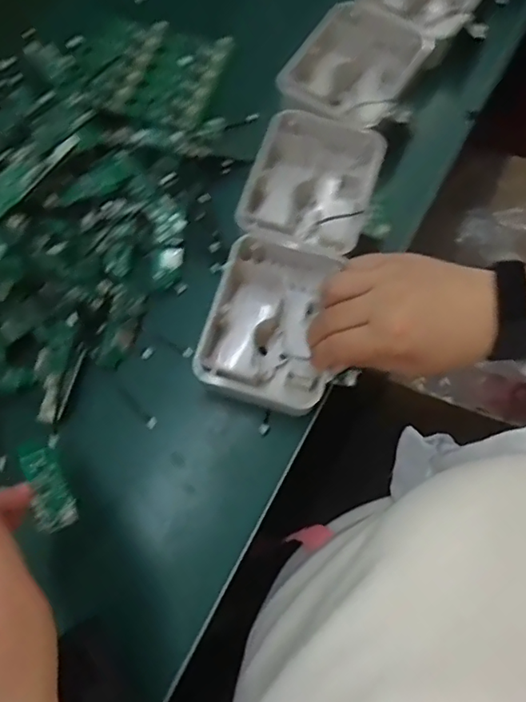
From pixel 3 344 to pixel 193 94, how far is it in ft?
0.95

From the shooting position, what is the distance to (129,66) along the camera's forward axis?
52.3cm

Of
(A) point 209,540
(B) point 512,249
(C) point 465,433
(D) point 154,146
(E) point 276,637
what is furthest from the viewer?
(B) point 512,249

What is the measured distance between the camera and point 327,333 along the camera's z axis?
1.210ft

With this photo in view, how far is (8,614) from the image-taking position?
0.825 ft

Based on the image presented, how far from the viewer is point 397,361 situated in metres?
0.36

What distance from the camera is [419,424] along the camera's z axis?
2.022 ft

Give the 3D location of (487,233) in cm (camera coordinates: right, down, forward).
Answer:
(29.3, -15.4, 69.6)

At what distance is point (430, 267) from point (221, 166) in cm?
23.3

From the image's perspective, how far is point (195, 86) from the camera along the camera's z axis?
0.51 metres

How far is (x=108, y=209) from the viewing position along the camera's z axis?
0.46 m

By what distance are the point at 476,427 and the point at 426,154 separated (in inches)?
12.31

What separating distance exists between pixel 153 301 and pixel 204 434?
122 millimetres

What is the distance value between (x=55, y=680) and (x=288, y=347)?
27.1 centimetres

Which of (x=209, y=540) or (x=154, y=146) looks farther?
(x=154, y=146)

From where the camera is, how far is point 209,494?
0.42 metres

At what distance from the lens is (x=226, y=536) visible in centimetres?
40.9

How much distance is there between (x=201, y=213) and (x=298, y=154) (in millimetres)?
102

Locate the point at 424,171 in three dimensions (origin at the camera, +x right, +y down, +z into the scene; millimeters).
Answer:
(153, -171, 507)

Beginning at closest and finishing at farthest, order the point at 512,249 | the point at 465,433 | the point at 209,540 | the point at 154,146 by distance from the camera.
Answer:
the point at 209,540 → the point at 154,146 → the point at 465,433 → the point at 512,249

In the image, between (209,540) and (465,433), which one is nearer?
(209,540)

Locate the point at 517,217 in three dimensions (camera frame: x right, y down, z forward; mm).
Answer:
(315, -166, 661)

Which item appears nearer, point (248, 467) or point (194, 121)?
point (248, 467)
